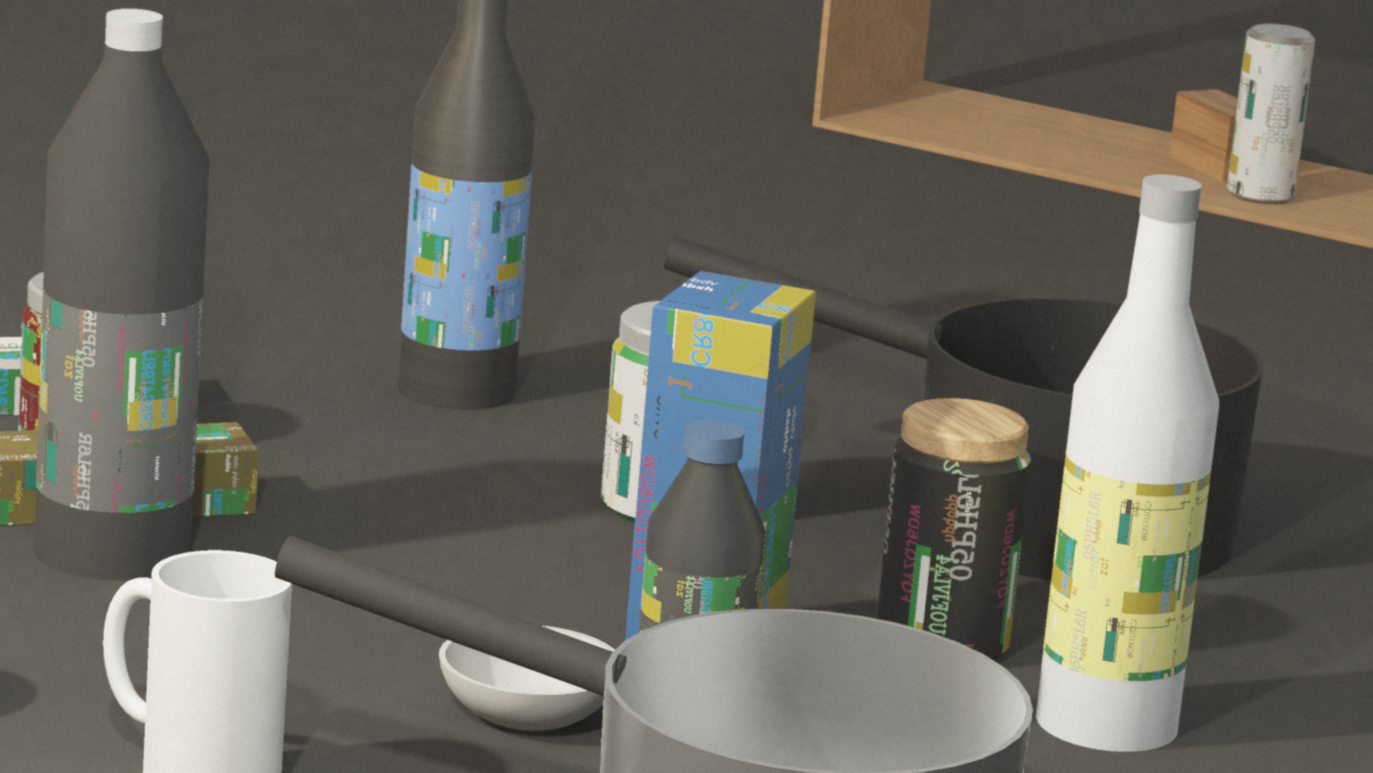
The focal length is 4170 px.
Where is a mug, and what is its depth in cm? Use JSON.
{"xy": [208, 663], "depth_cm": 200.5}
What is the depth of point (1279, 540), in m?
2.536
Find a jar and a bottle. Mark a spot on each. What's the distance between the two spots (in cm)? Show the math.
Jar: pixel (956, 522), depth ~ 226.0 cm
Bottle: pixel (1134, 501), depth ~ 215.6 cm
Offset across the image ~ 8.6 cm
Depth offset = 226.0 - 215.6 = 10.4 cm
Distance = sqrt(offset across the image**2 + depth offset**2) = sqrt(8.6**2 + 10.4**2) = 13.5 cm
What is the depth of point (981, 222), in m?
3.168
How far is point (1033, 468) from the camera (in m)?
2.419
